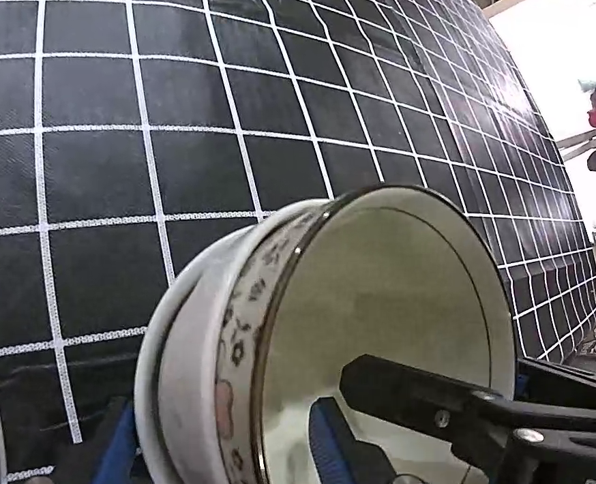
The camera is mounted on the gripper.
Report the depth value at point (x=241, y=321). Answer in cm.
Approximately 8.1cm.
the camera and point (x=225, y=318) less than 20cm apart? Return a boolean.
True
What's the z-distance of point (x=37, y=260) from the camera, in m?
0.137m, roughly.
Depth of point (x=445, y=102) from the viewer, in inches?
Its depth is about 15.0in.
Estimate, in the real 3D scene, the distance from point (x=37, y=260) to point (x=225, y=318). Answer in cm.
It comes to 9.9cm.
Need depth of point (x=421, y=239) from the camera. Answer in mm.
The camera is 126mm from point (x=421, y=239).
